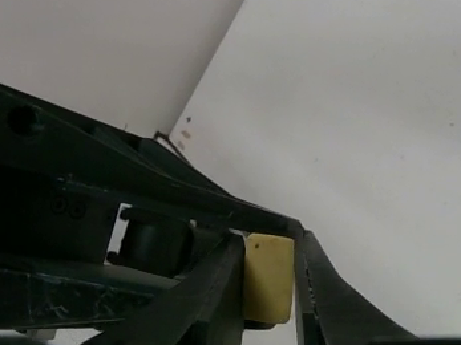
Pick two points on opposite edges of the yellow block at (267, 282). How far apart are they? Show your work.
True size: about 2.3 cm
Opposite edges: (266, 323), (270, 235)
Size in pixels = sqrt((270 - 266)^2 + (323 - 235)^2) = 88 px
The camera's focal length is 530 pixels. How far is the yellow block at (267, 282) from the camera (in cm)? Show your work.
Distance = focal length * true size / size in pixels = 530 * 2.3 / 88 = 13.9 cm
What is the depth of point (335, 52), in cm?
61.7
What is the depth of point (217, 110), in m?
0.763
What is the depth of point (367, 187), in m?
0.520
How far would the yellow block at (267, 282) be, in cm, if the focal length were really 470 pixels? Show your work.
Distance = focal length * true size / size in pixels = 470 * 2.3 / 88 = 12.3 cm
